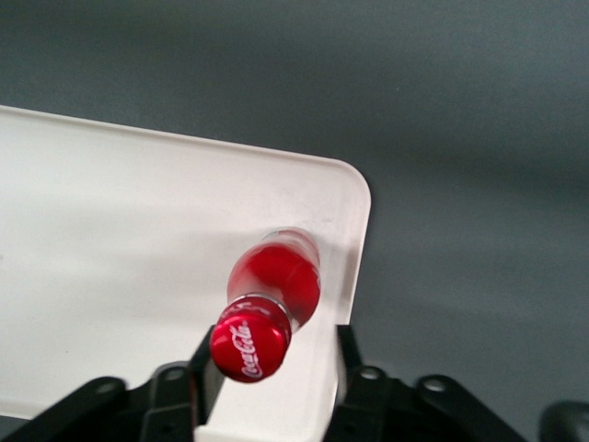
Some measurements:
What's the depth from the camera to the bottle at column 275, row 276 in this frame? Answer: 0.177 metres
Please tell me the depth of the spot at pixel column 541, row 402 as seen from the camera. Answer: 0.323 metres
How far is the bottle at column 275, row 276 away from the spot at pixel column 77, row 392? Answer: 0.095 metres
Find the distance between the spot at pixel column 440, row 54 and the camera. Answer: 0.292 metres
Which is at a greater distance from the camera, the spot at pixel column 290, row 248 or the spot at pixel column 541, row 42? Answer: the spot at pixel column 541, row 42
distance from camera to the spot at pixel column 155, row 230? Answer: 0.303 metres
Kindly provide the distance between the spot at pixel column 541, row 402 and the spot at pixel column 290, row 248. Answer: 0.298 metres
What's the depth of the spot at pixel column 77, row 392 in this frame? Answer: 0.100 metres
